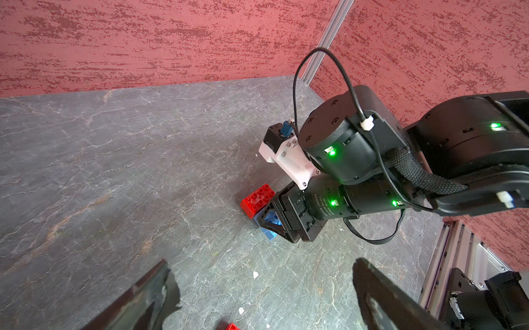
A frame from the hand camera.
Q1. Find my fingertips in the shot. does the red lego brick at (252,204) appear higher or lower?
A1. higher

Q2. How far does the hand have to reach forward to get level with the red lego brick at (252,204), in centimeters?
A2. 19.9

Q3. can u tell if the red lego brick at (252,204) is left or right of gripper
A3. left

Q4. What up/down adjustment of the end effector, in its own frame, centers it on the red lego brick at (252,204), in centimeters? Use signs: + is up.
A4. -11.9

